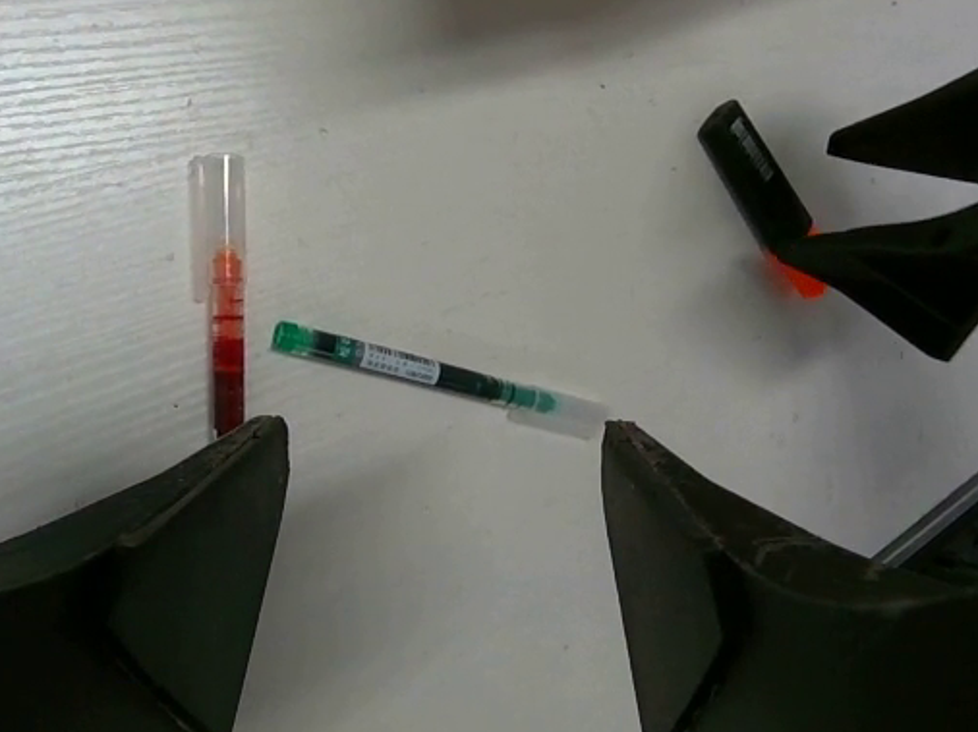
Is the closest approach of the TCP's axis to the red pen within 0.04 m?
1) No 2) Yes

1)

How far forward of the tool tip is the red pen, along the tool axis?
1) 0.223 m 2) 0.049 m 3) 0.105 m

3)

